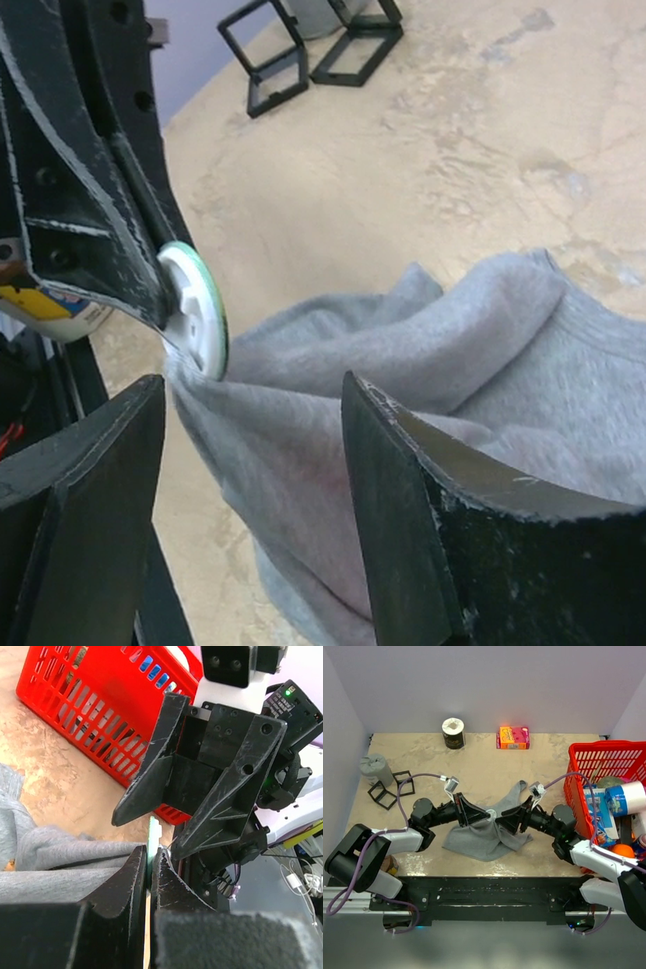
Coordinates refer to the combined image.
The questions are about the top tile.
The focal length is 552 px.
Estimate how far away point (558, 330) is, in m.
0.28
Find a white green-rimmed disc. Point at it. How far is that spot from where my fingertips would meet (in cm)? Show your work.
Where the fingertips would meet: at (250, 385), depth ≈ 14.9 cm
White green-rimmed disc: at (194, 323), depth ≈ 15.0 cm
Forward = object depth − fingertip depth = 15.0 − 14.9 = 0.1 cm
Right of the fingertips ≈ -1.5 cm
Down from the fingertips ≈ -1.7 cm
Total distance = √(forward² + right² + down²) = √(0.1² + (-1.5)² + (-1.7)²) = 2.3 cm
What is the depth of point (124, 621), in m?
0.10
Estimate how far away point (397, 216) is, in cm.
39.3
